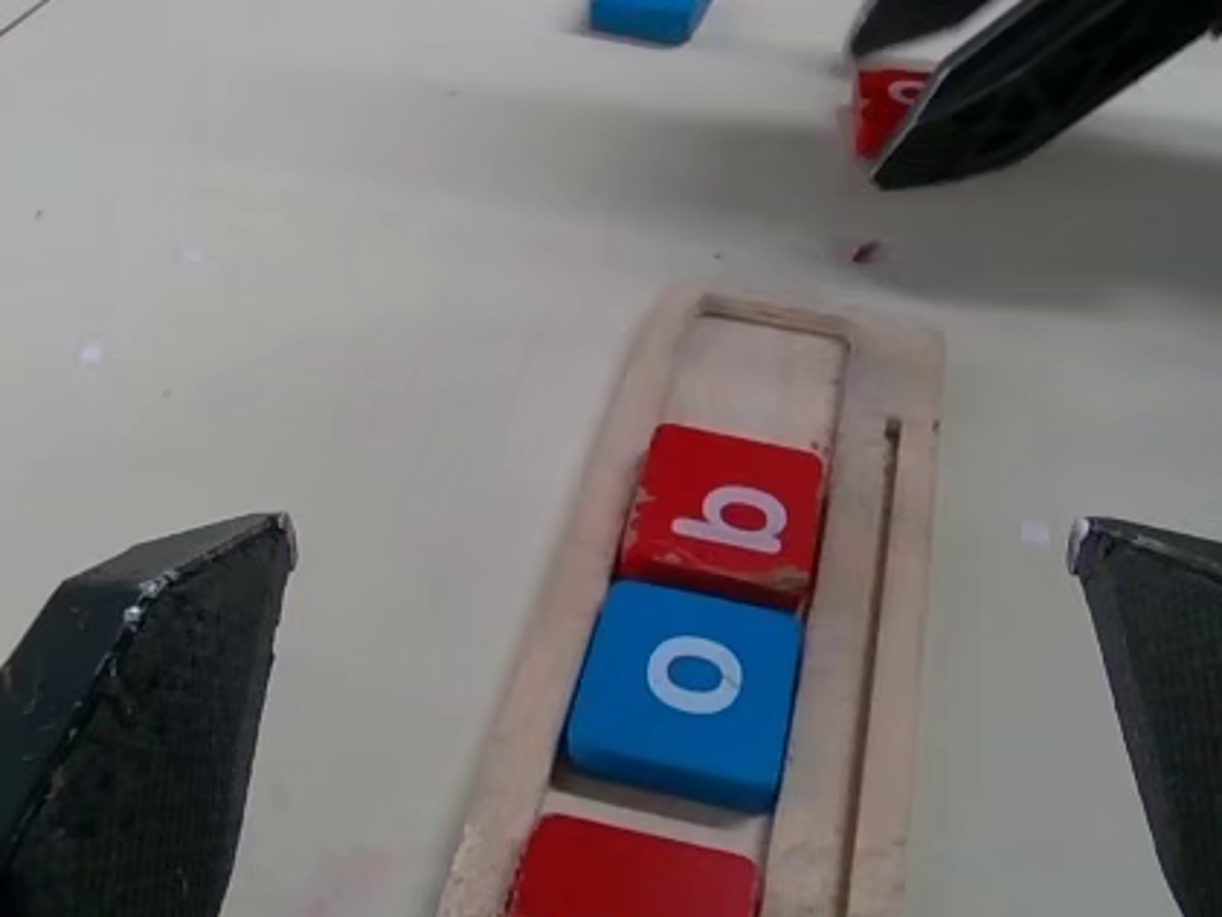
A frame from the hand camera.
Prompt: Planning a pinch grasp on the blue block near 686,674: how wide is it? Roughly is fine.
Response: 3 centimetres

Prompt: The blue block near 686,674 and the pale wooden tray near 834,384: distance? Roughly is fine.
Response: 8 centimetres

